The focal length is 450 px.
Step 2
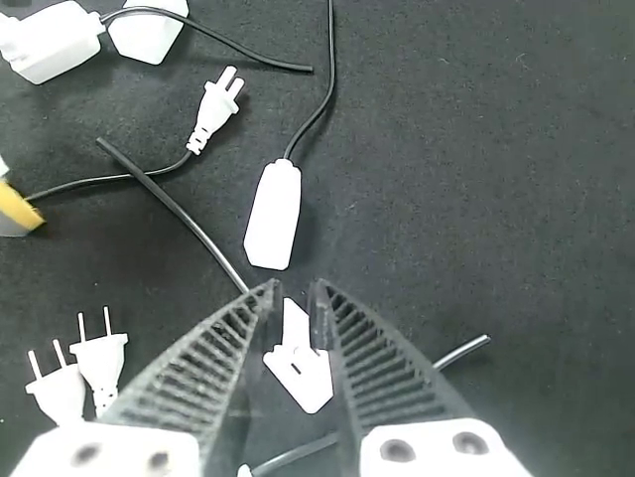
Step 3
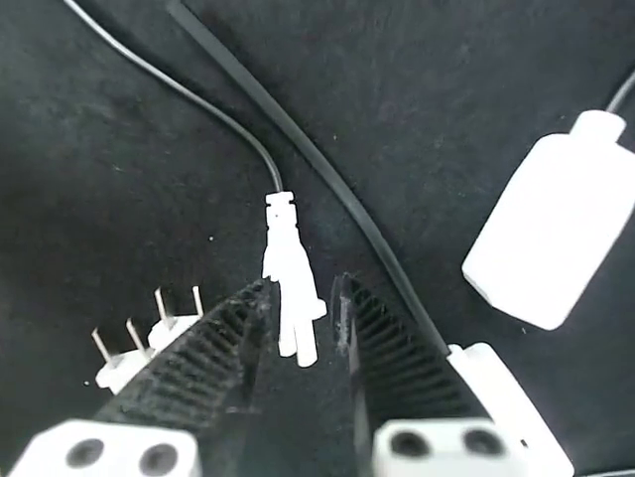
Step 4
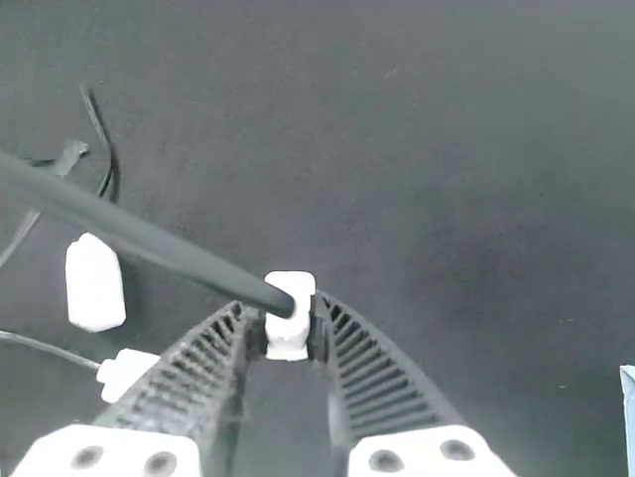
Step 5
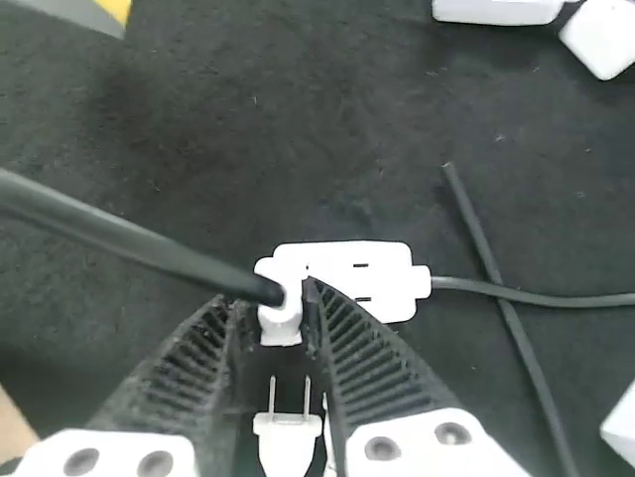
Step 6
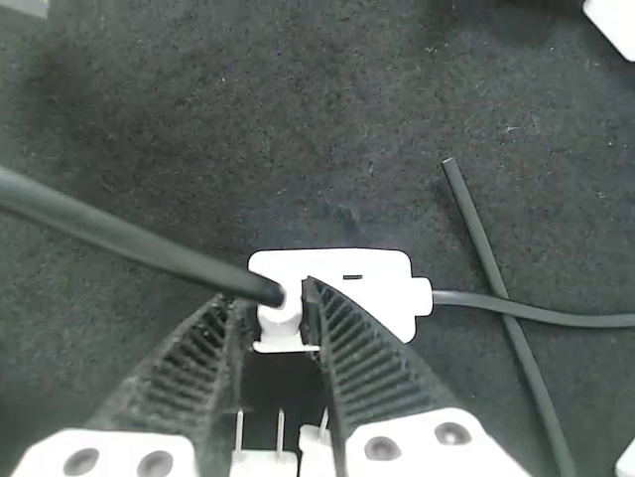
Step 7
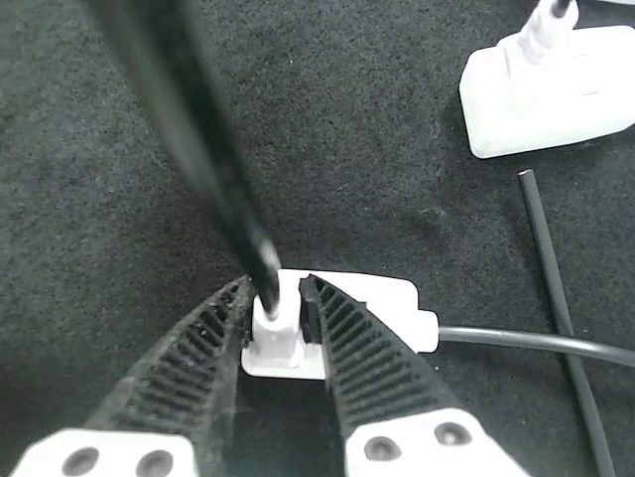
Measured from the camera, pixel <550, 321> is 14.5 centimeters away.
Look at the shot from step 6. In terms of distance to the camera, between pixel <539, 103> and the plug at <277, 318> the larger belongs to pixel <539, 103>.
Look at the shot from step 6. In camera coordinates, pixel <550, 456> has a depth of 14.5 centimeters.
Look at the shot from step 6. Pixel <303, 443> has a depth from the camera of 13.9 centimeters.
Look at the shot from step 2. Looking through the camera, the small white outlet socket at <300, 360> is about 20.4 centimeters away.
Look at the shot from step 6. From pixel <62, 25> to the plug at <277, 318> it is 13.2 centimeters.
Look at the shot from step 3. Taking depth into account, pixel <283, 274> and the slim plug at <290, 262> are 0.4 centimeters apart.
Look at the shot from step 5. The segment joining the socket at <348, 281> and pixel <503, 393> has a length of 7.3 centimeters.
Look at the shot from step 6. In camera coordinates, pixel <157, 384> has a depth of 9.0 centimeters.
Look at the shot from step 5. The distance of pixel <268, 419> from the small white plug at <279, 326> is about 5.7 centimeters.
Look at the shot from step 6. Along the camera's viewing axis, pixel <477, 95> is 16.1 centimeters out.
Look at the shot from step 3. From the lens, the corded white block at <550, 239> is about 11.7 centimeters away.
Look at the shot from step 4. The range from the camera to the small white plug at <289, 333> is 12.0 centimeters.
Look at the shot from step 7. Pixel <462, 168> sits 14.8 centimeters from the camera.
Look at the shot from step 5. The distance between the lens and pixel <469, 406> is 16.8 centimeters.
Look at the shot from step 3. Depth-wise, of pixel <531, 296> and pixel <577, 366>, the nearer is pixel <531, 296>.
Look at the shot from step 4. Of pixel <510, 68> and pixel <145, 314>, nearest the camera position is pixel <145, 314>.
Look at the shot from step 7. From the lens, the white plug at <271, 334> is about 11.6 centimeters away.
